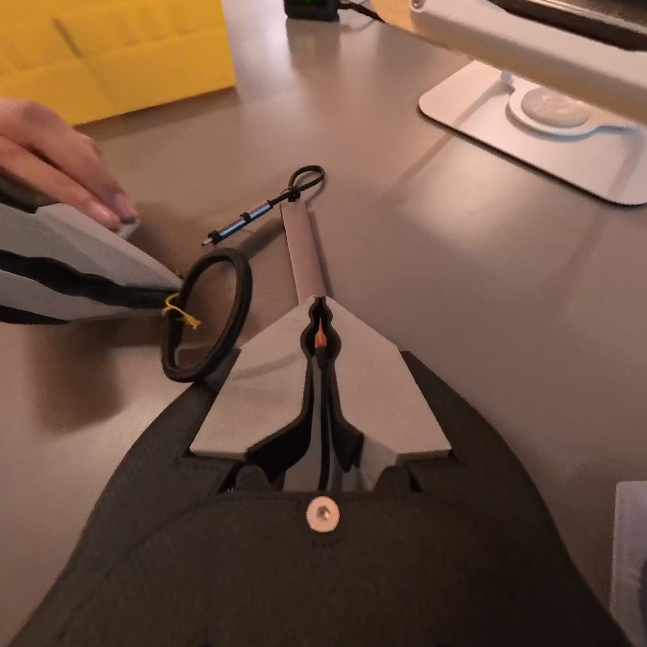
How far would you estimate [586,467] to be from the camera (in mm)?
147

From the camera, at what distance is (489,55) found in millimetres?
188

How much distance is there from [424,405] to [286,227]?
180mm

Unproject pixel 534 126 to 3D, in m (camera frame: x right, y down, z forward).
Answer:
(0.198, -0.185, 0.263)

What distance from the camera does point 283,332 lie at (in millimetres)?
104

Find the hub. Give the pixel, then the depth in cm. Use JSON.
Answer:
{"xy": [306, 252], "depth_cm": 20.5}

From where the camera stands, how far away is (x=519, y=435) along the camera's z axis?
0.15m

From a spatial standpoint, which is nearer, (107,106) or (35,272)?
(35,272)

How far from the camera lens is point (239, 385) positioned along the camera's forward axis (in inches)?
3.19

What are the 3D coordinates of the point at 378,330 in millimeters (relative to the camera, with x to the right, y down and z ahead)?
(36, 5, 184)

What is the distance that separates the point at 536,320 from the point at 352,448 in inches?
7.05

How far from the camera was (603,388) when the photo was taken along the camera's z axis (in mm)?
165

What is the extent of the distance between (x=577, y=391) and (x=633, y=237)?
0.15 m

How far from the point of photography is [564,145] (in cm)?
25.8

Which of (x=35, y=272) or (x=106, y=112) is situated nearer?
(x=35, y=272)

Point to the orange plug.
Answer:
[320,339]

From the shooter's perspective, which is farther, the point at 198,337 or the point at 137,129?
the point at 137,129

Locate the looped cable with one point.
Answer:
[209, 316]

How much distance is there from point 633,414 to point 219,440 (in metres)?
0.22

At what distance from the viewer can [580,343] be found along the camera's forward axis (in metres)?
0.18
